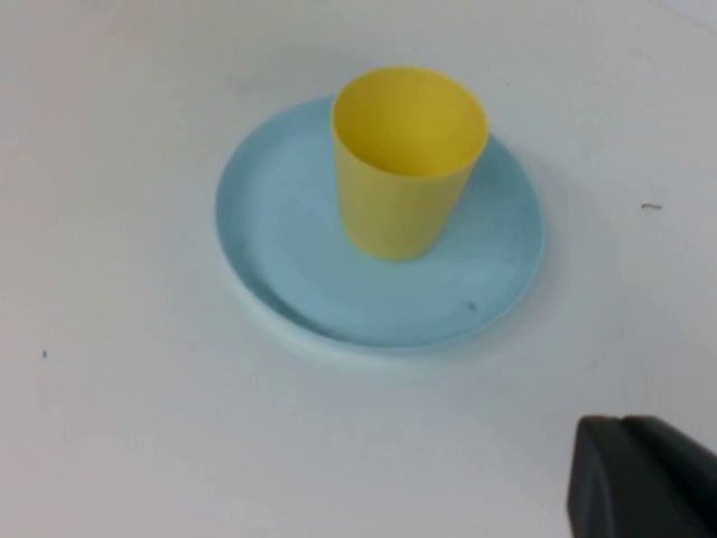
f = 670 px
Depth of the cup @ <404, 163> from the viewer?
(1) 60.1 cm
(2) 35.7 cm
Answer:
2
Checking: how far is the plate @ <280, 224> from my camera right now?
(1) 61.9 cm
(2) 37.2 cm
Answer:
2
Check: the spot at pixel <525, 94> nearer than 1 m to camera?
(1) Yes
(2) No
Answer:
1
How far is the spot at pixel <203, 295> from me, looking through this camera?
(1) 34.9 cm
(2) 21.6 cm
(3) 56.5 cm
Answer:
1
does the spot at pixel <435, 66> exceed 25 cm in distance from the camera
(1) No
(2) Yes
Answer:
2
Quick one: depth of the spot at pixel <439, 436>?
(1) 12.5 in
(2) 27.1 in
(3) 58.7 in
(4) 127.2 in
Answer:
1
